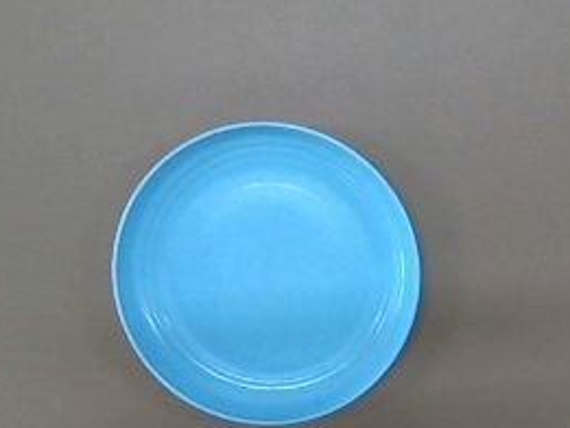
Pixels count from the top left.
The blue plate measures 0.195 metres across.
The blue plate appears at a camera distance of 0.560 metres.
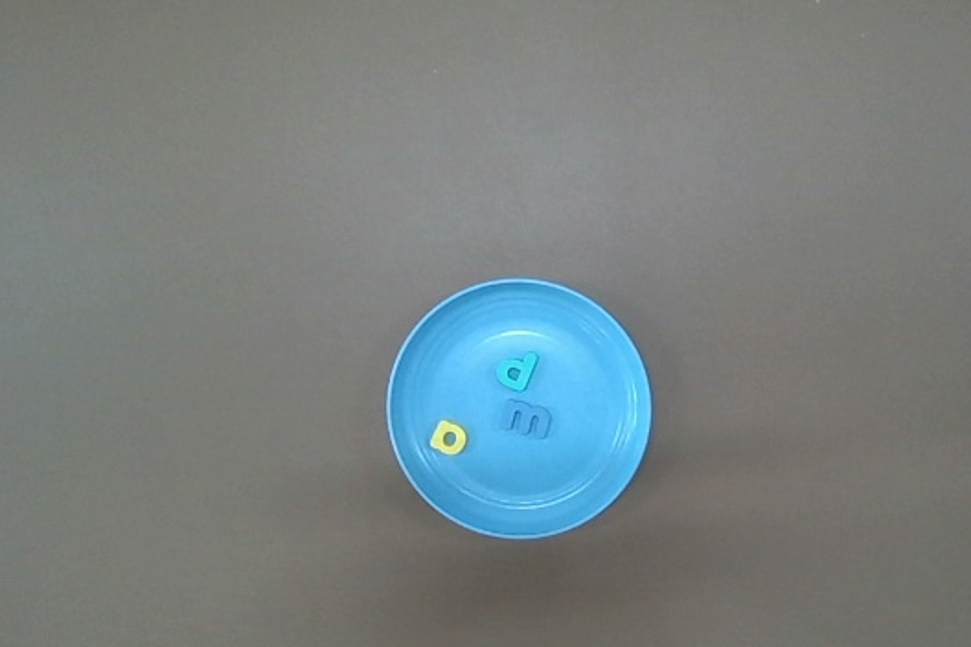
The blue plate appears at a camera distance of 0.552 metres.
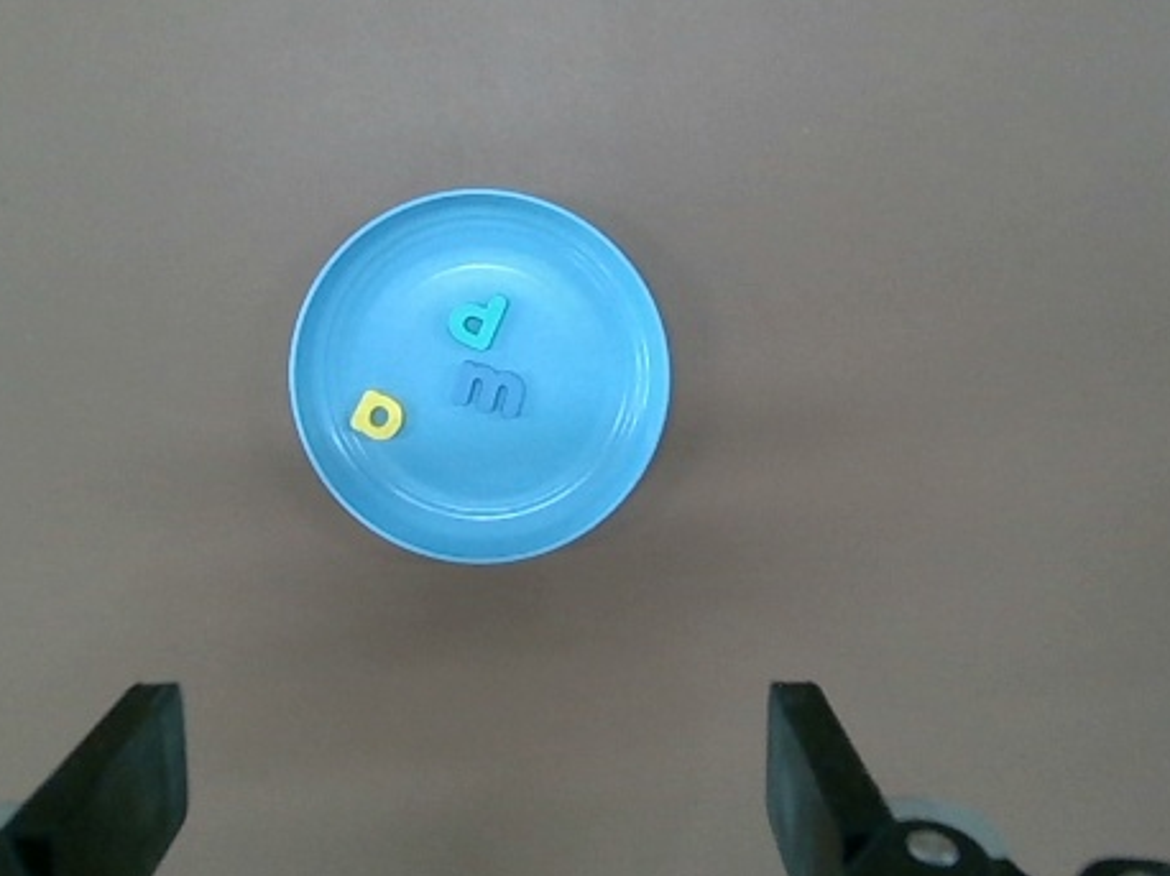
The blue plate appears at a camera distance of 0.533 metres.
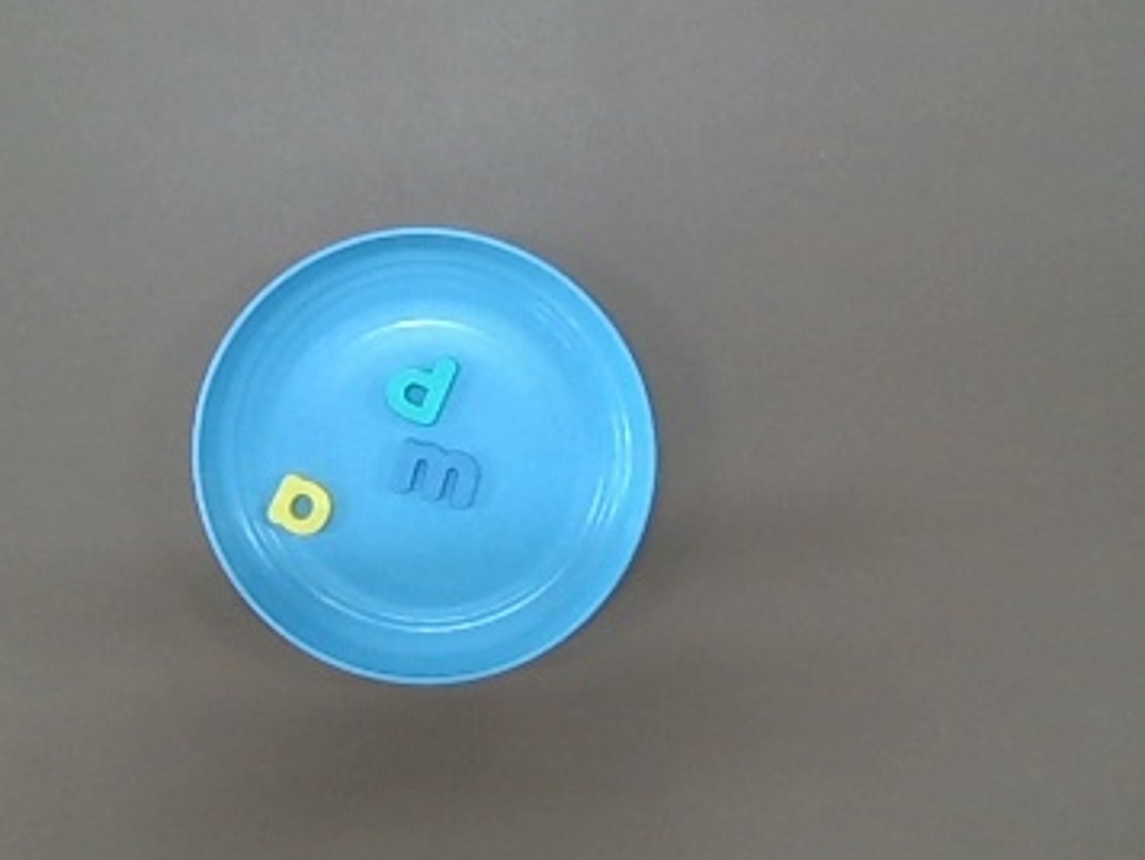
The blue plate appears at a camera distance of 0.549 metres.
